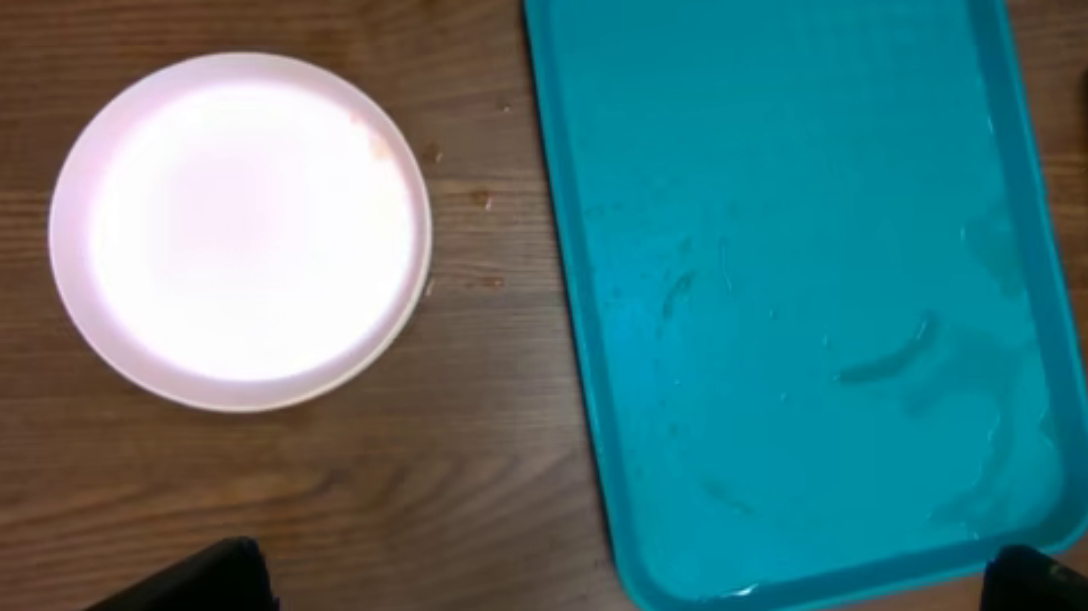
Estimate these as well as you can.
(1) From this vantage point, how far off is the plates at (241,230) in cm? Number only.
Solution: 39.4
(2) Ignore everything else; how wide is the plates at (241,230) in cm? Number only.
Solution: 18.5
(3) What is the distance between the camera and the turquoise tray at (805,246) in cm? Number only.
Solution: 44.8
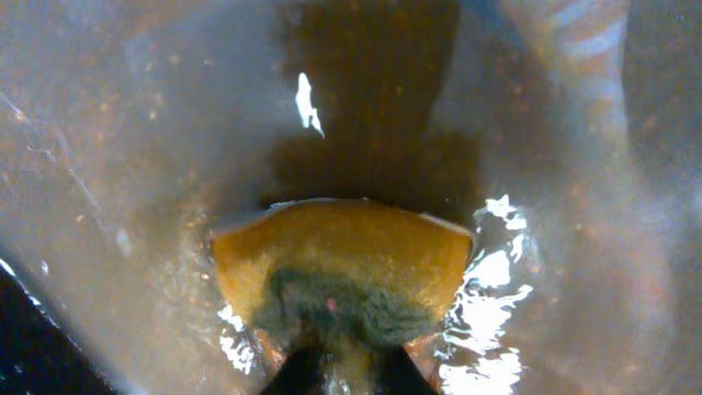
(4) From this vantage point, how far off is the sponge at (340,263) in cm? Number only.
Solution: 7.5
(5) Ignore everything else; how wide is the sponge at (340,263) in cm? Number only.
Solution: 3.1
